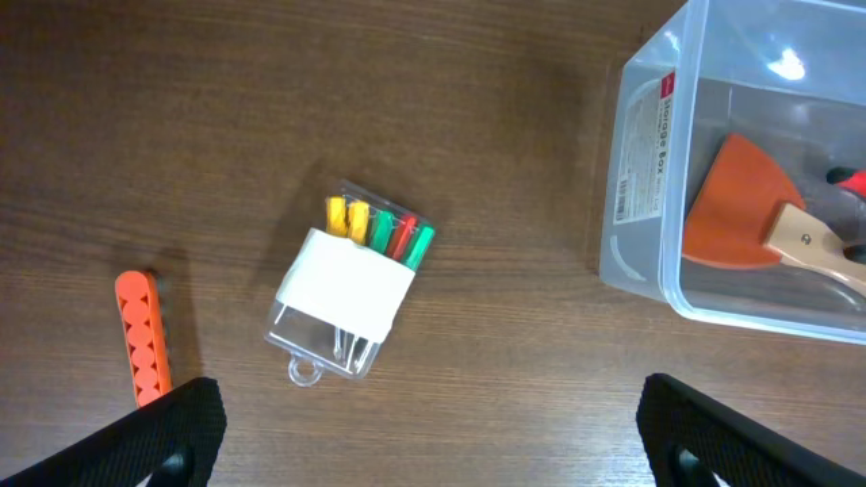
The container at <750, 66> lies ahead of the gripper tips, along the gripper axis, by 25.4 cm.
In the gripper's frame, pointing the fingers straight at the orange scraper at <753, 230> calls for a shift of 22.7 cm to the right and 5.5 cm down.
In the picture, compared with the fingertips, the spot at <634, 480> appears lower.
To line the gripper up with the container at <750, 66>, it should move 21.8 cm to the right and 5.0 cm up.
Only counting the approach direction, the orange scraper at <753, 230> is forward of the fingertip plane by 21.3 cm.
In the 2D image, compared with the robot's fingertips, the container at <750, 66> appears higher.
